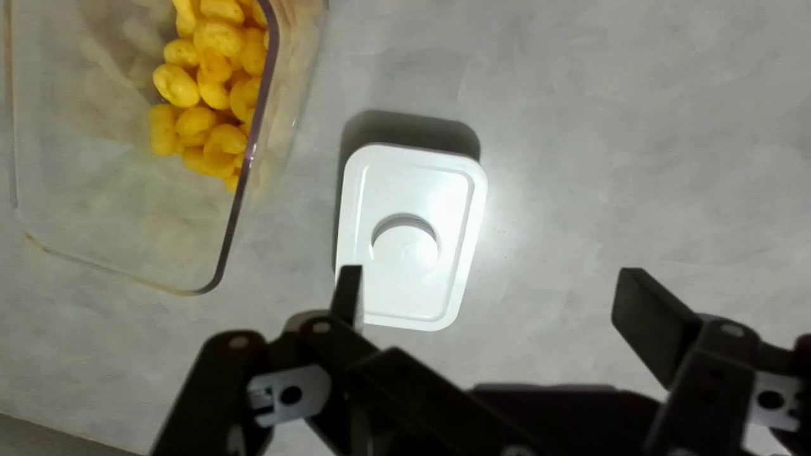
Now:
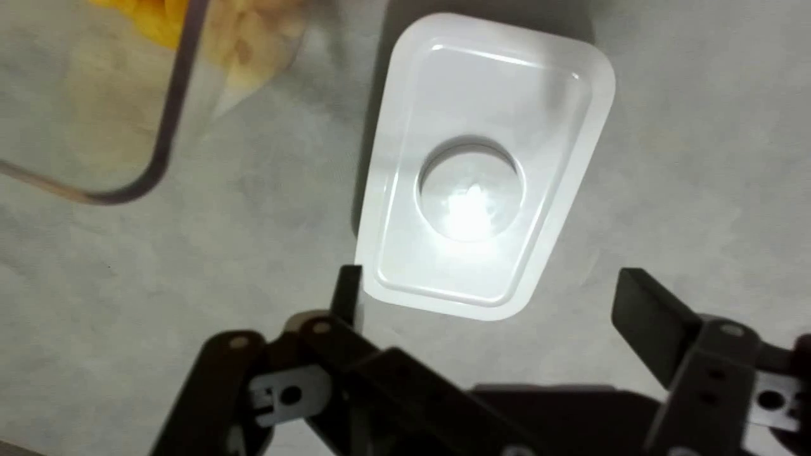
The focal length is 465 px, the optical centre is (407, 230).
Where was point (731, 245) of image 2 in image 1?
[599, 268]
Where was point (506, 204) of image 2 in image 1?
[428, 255]
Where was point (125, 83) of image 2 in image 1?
[173, 185]
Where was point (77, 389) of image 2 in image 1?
[140, 396]
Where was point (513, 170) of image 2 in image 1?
[432, 231]
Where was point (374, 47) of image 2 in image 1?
[337, 155]
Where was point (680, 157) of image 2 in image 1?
[551, 212]
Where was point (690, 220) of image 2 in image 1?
[567, 252]
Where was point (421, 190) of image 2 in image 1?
[372, 249]
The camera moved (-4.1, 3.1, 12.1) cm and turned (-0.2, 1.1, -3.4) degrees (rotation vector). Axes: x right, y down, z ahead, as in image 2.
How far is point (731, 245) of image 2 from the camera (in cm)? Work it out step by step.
Match in image 1: (599, 268)
Lens distortion: small
Without the rotation = (599, 268) rotated by (0.2, -1.1, 3.4) degrees = (586, 277)
Shift in x = 586 - 731 = -145 px
Pixels from centre = 586 - 407 = 179 px
Depth = (focal length * move right - pixels from centre * move ahead) / shift = (465 * (-4.1) - 179 * 12.1) / (-145) = (-1906.5 - 2165.9) / (-145) = -4072.4 / (-145) = 28.1 cm
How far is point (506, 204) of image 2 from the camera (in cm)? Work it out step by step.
Match in image 1: (428, 255)
Lens distortion: small
Without the rotation = (428, 255) rotated by (0.2, -1.1, 3.4) degrees = (418, 254)
Shift in x = 418 - 506 = -88 px
Pixels from centre = 418 - 407 = 11 px
Depth = (focal length * move right - pixels from centre * move ahead) / shift = (465 * (-4.1) - 11 * 12.1) / (-88) = (-1906.5 - 133.1) / (-88) = -2039.6 / (-88) = 23.2 cm
